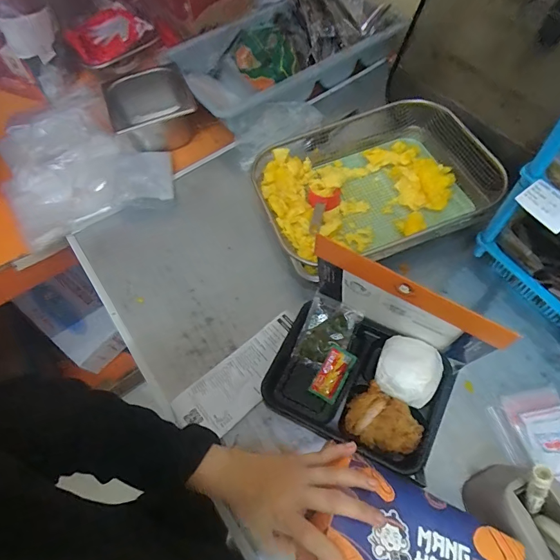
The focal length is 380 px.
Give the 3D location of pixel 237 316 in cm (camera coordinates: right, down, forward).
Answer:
(-6.5, 5.6, 59.0)

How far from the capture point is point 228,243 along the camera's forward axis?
25.96 inches

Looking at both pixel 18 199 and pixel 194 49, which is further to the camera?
pixel 194 49

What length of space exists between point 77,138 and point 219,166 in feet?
0.907

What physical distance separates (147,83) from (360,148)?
0.449 m

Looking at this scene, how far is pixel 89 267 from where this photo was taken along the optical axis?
642mm

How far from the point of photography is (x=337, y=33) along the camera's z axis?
2.760 feet

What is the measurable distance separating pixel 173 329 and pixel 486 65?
0.833 metres

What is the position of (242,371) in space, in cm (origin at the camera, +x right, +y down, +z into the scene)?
(-5.3, 13.0, 54.8)

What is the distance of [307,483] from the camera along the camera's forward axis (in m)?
0.367

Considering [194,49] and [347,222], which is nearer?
[347,222]

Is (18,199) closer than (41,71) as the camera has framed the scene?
Yes

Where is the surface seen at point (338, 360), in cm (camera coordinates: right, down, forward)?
(8.2, 11.1, 53.2)

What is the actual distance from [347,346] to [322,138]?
0.400 metres

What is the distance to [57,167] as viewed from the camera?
2.355 feet

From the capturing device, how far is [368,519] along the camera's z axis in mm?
338

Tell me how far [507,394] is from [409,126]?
18.94 inches

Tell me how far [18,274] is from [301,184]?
530 millimetres

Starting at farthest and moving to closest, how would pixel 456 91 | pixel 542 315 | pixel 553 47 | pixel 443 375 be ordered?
pixel 456 91 → pixel 553 47 → pixel 542 315 → pixel 443 375

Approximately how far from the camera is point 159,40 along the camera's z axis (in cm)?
92.9

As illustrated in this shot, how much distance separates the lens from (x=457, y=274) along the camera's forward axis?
0.616 meters

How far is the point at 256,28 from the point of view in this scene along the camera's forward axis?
2.421 feet

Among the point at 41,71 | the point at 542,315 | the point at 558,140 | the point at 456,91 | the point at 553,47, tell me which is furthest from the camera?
the point at 456,91
